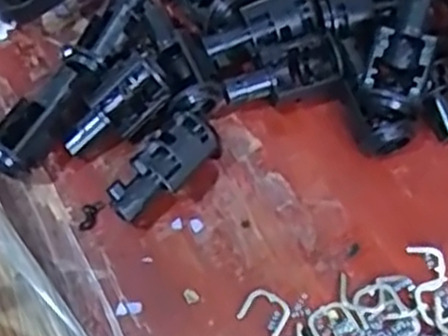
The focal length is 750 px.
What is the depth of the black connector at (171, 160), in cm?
31.8
